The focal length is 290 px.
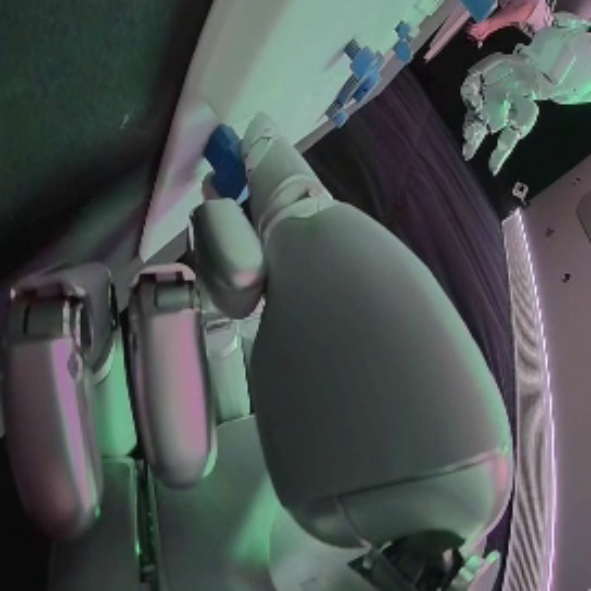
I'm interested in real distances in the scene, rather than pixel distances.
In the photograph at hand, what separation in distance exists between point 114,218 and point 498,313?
7.015ft

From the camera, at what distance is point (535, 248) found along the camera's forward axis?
2.022 metres

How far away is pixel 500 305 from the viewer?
177.9 centimetres

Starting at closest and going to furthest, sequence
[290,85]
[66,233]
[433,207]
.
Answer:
1. [66,233]
2. [290,85]
3. [433,207]

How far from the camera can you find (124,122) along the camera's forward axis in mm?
73

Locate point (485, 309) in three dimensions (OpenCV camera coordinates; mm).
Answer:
(1138, 101, 1555)

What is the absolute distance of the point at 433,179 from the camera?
1.599 m

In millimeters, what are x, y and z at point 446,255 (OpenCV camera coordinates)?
(776, -147, 1384)

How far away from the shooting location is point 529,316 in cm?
175.1

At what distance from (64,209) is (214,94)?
59 millimetres

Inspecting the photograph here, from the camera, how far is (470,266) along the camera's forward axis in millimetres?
1574

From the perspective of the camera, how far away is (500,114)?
0.322 metres

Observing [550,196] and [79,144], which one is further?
[550,196]

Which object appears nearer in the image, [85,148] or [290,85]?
[85,148]

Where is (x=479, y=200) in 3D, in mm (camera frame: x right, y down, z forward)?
(1652, -629, 2259)

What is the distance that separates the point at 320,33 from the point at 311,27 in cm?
1.2

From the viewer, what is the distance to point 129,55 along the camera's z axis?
0.055m

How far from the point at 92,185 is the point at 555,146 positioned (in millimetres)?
3463

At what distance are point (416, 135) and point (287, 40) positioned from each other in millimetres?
1930

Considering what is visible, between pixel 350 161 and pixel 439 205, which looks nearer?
pixel 350 161

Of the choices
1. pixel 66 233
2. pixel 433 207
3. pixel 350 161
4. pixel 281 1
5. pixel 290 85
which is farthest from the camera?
pixel 433 207

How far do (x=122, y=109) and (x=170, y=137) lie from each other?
3.0 cm

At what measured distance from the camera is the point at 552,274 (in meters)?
1.728
